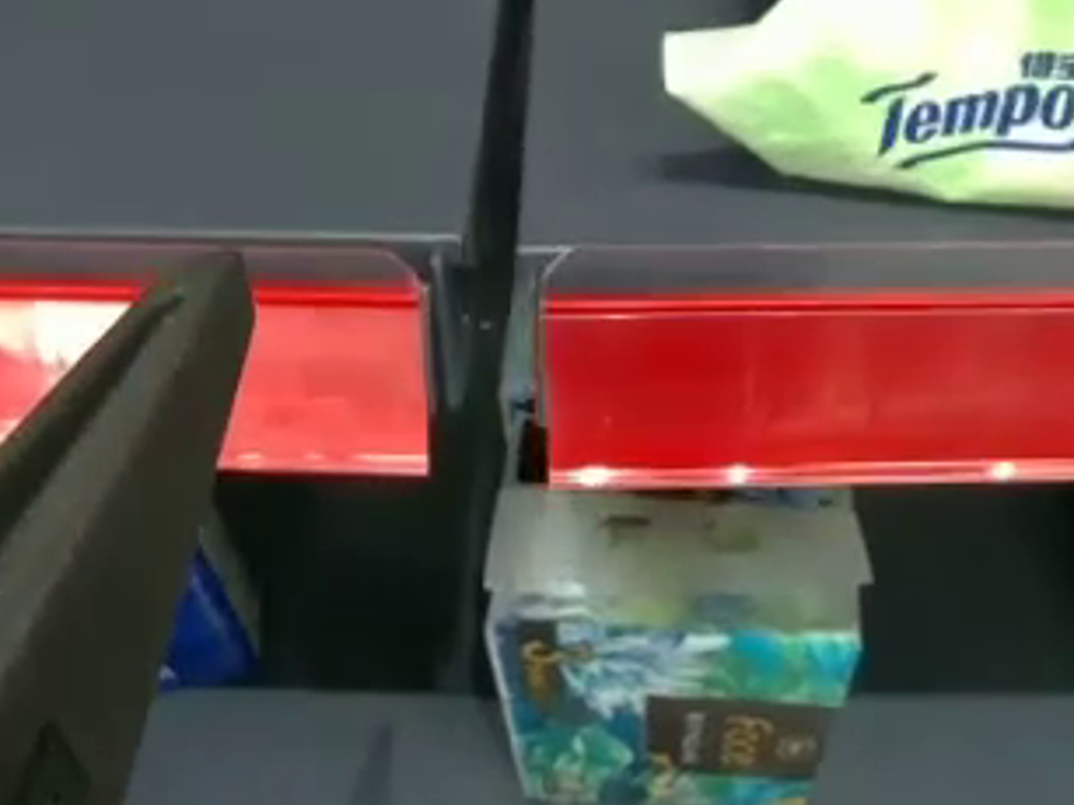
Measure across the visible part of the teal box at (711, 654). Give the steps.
Actual size ~ 13.4 cm
Edges: (491, 654), (858, 654)
Size in the image = 858 - 491 = 367 px
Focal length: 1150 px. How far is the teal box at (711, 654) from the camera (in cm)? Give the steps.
Depth = focal length * actual size / size in the image = 1150 * 13.4 / 367 = 42.0 cm
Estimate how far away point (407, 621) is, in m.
0.621
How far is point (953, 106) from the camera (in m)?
0.208
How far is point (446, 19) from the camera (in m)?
0.268
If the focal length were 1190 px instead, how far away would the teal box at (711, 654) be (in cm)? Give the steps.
Depth = focal length * actual size / size in the image = 1190 * 13.4 / 367 = 43.4 cm
